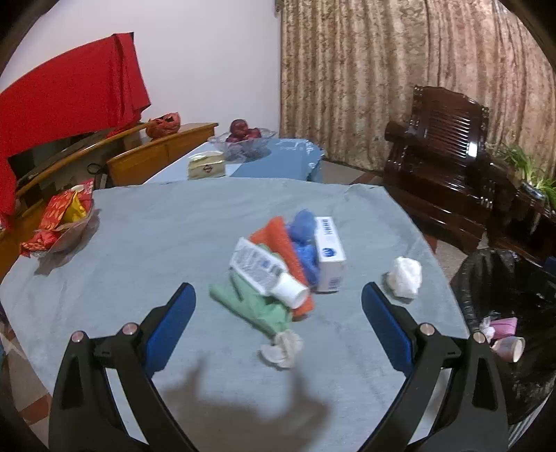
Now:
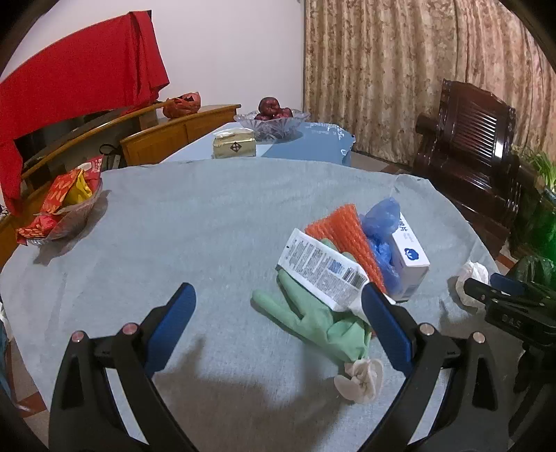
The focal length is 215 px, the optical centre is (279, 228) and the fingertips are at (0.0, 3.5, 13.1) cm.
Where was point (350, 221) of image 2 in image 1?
[277, 229]
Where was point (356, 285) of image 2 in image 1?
[277, 276]
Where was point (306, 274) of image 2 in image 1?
[247, 270]
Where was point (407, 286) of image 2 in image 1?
[329, 279]
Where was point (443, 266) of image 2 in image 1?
[380, 263]
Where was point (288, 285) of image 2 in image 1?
[235, 279]
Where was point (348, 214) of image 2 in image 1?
[276, 223]
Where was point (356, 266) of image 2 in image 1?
[279, 262]
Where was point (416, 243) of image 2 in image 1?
[337, 243]
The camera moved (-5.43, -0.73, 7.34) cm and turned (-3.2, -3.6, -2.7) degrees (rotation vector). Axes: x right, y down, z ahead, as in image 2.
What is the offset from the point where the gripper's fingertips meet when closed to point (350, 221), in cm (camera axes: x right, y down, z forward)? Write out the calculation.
In image 1: (277, 229)
Lens distortion: small
With the camera's turn undone = (277, 229) rotated by (3.2, 3.6, 2.7) degrees = (291, 217)
Disparity in x = 291 - 350 = -59 px
Pixels from centre = 291 - 279 = 12 px
Depth = (focal length * move right - pixels from centre * move ahead) / disparity = (215 * (-5.43) - 12 * 7.34) / (-59) = (-1167.45 - 88.08) / (-59) = -1255.53 / (-59) = 21.3 cm
Right of the camera: about 7.3 cm
Down from the camera: about -0.7 cm
Offset = (right, down, depth) - fingertips = (7.3, -0.7, 21.3) - (0.0, 3.5, 13.1) = (7.3, -4.2, 8.2) cm
Would the fingertips close on that exact spot? no
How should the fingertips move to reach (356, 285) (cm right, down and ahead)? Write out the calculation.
In image 1: (277, 276)
Lens distortion: too large to triangulate
Estimated depth: about 16.8 cm
Right of the camera: about 6.5 cm
Down from the camera: about 4.8 cm
Offset = (right, down, depth) - fingertips = (6.5, 4.8, 16.8) - (0.0, 3.5, 13.1) = (6.5, 1.3, 3.7) cm
Would the fingertips close on that exact spot? no
